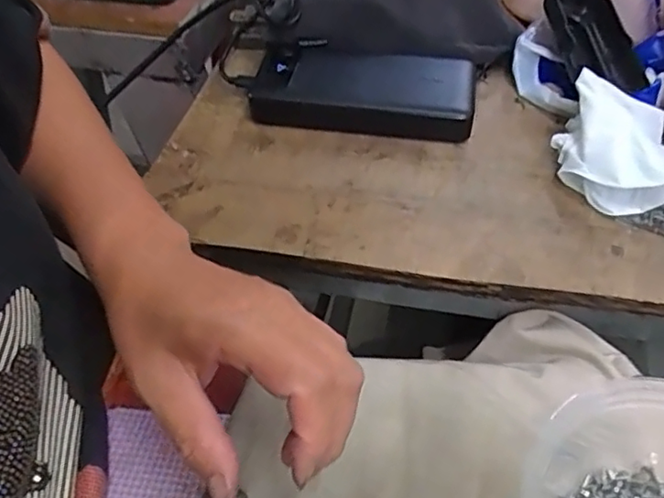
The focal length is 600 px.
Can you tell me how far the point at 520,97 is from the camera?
0.449 m

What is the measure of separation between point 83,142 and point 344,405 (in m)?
0.201

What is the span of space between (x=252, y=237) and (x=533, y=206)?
0.175 metres

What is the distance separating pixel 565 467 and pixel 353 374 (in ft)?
0.435

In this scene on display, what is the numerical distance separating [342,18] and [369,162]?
0.125 m

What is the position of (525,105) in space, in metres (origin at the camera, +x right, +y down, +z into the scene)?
(0.145, -0.107, 0.443)

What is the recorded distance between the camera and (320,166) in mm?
404

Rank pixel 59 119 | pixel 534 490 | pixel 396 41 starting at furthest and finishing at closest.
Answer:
pixel 396 41, pixel 59 119, pixel 534 490

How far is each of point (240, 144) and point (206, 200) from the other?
2.44 inches

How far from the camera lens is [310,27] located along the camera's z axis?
0.452 meters

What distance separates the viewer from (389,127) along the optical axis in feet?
1.368

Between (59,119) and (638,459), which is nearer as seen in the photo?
(638,459)

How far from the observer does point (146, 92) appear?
2.242 feet

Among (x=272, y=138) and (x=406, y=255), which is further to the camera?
(x=272, y=138)

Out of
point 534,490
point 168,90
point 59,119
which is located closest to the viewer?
point 534,490

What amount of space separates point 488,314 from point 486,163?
102 millimetres

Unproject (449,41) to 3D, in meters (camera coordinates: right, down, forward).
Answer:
(0.091, -0.160, 0.459)

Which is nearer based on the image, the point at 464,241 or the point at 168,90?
the point at 464,241

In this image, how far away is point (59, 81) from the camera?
34.5 cm

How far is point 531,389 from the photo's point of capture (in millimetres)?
320

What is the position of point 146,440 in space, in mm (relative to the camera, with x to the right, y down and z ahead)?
(-94, 97, 305)

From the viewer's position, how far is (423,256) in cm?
34.3

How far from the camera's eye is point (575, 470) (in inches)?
11.24
